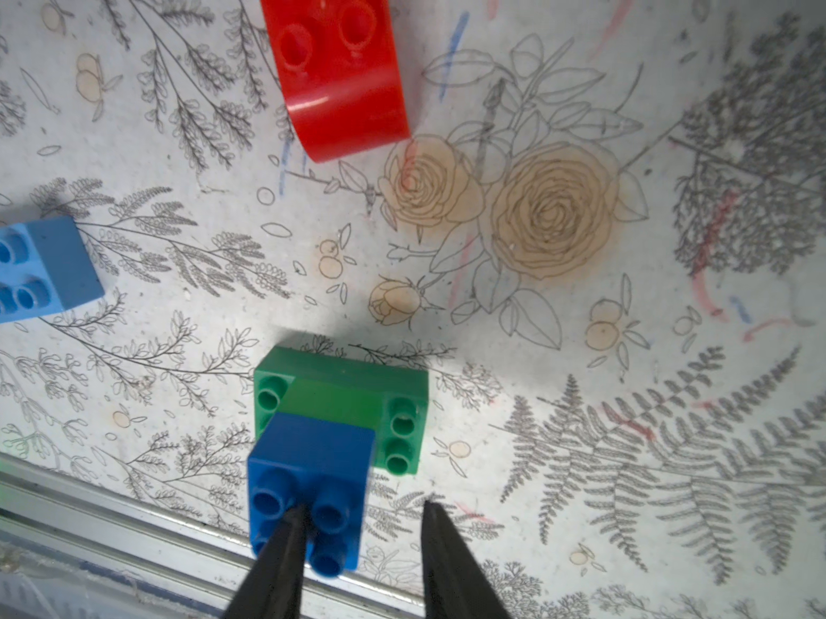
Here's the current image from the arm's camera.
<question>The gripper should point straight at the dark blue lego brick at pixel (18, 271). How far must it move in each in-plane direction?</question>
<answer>Left by 128 mm and up by 44 mm.</answer>
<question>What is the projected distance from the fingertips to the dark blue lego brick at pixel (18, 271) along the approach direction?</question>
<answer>61 mm.</answer>
